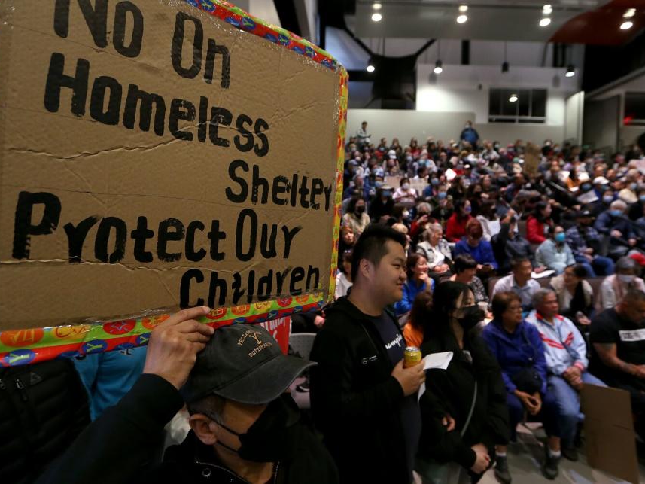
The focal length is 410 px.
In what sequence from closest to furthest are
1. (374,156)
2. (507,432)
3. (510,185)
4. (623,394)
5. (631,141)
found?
1. (507,432)
2. (623,394)
3. (510,185)
4. (374,156)
5. (631,141)

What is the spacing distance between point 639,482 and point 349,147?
47.0 ft

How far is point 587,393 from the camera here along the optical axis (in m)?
3.39

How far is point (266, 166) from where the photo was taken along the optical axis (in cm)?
111

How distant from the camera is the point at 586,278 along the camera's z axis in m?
5.67

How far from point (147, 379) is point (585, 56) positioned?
25.8 meters

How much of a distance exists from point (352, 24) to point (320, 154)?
1613 centimetres

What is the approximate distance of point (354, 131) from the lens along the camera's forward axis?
2019cm

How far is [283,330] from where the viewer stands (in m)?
2.95

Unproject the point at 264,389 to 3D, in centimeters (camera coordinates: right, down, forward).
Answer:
(-15, 37, 103)

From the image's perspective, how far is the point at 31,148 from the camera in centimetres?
75

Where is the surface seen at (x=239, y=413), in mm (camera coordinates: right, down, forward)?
(-212, 439, 1058)

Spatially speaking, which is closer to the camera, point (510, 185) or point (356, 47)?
point (510, 185)

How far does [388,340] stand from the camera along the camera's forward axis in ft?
5.97

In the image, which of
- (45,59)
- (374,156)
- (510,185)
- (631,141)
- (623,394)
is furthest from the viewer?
(631,141)

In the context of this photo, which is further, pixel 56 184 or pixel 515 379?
pixel 515 379

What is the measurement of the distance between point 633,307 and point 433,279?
6.98 feet

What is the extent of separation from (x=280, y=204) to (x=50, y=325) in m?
0.60

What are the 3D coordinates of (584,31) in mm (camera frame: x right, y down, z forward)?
(9593, -7720, 14996)

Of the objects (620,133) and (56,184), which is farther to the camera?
(620,133)

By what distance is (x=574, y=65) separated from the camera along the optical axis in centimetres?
2054

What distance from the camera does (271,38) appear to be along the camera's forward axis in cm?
109

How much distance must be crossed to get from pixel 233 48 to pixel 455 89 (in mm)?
21977
